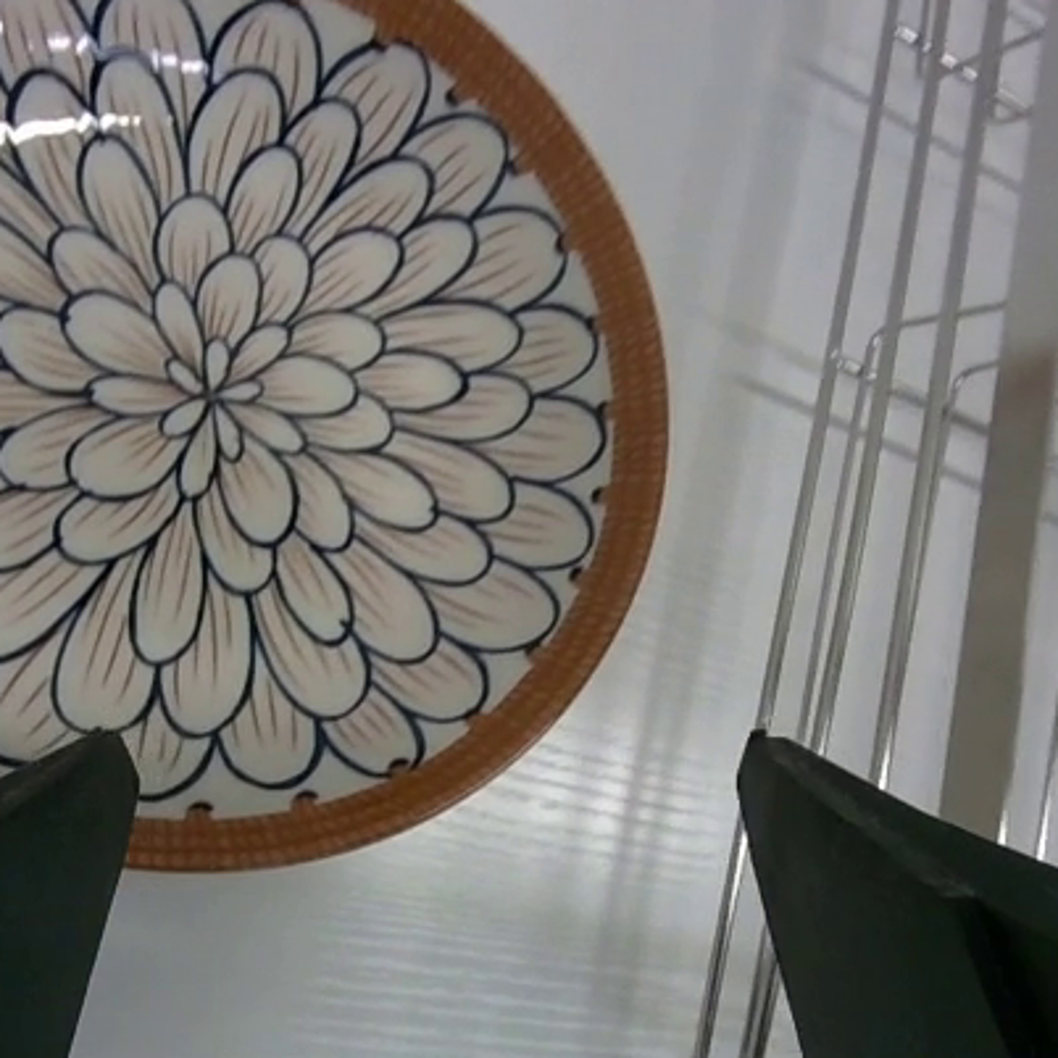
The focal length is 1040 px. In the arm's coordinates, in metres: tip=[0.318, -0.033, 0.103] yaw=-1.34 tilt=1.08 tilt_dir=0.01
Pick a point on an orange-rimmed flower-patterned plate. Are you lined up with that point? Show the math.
Orange-rimmed flower-patterned plate: pixel (167, 398)
Spot straight below the gripper: (308, 774)
Gap right in the picture: about -0.031 m
Gap up in the picture: about 0.082 m
Picture right, in the arm's axes = (cos(yaw), sin(yaw)) = (cos(-1.34), sin(-1.34)) = (0.229, -0.973)
Picture up, in the arm's axes = (-sin(yaw), cos(yaw)) = (0.973, 0.229)
Move = gap right * picture right + gap up * picture up = -0.031 * (0.229, -0.973) + 0.082 * (0.973, 0.229) = (0.073, 0.049) m
Goal = tip + move = (0.318, -0.033) + (0.073, 0.049) = (0.391, 0.016) m
Length of the move = sqrt(0.073^2 + 0.049^2) = 0.088 m
Lined up (within 0.02 m)? 0.088 >= 0.02, so no
